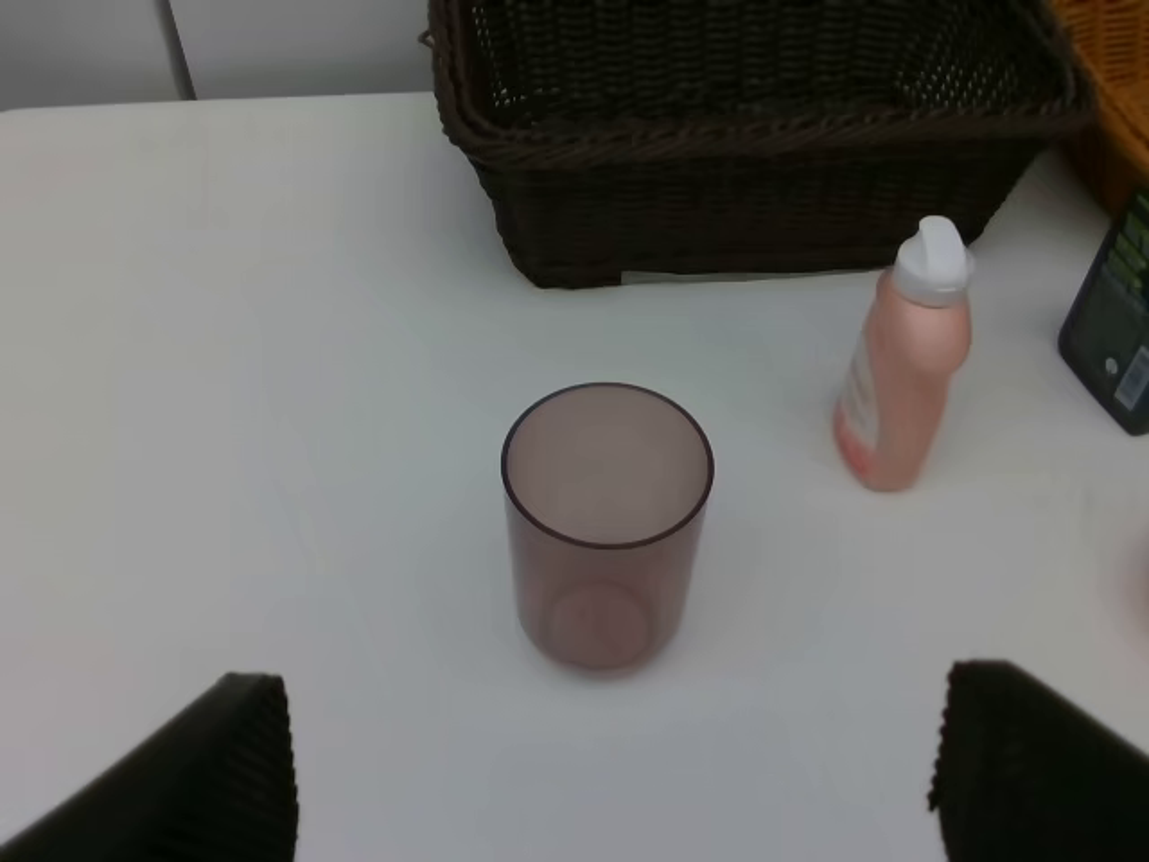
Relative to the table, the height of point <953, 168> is 7.4 centimeters.
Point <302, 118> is 0.0 centimeters above the table.
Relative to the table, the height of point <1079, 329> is 2.2 centimeters.
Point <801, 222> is 4.1 centimeters above the table.
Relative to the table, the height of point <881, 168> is 7.5 centimeters.
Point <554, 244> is 3.5 centimeters above the table.
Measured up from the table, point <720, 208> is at 5.3 centimeters.
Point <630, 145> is 10.0 centimeters above the table.
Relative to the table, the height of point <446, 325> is 0.0 centimeters.
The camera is 37.4 centimeters above the table.
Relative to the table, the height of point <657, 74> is 2.3 centimeters.
